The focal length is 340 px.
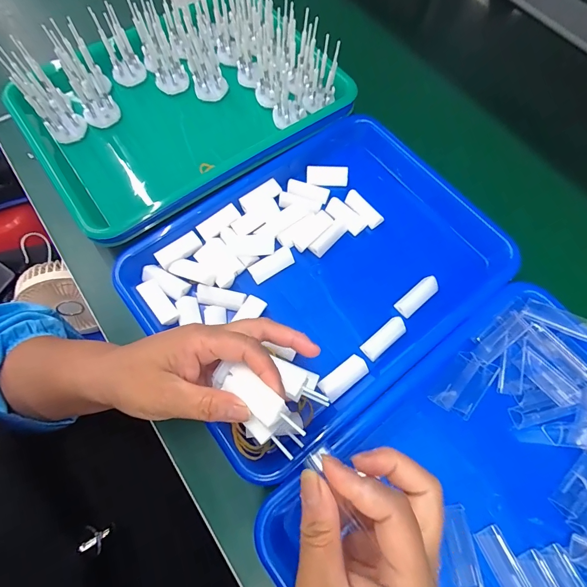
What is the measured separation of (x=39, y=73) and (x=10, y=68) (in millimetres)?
25

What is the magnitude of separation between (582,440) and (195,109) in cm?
51.8

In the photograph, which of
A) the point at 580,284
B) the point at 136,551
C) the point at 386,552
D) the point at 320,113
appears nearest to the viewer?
the point at 386,552

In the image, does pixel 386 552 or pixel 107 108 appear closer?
pixel 386 552

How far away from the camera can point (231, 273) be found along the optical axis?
1.098 feet

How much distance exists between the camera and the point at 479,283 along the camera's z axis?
0.33 m

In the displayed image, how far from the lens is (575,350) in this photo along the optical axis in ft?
1.01

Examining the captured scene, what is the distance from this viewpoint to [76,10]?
1.800 feet

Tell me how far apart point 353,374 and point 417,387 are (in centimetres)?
5.6

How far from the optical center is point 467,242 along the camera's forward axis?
0.37 metres

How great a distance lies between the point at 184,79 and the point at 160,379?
0.37 metres

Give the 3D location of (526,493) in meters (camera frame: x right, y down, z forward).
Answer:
(0.193, 0.166, 0.282)

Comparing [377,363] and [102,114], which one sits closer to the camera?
[377,363]

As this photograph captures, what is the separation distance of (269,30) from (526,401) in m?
0.48

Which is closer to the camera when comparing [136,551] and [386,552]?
[386,552]

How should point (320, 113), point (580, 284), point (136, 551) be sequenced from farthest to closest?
point (580, 284)
point (320, 113)
point (136, 551)

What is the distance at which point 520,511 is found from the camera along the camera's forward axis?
0.28 m

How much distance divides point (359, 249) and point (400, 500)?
0.25 metres

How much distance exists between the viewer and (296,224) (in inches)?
13.96

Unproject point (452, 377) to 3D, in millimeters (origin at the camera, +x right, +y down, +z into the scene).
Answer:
(143, 76, 308)

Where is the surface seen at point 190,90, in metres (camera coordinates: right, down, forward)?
(-0.125, -0.245, 0.413)

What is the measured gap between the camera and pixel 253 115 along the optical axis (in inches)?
16.60

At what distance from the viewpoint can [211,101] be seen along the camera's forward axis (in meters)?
0.41
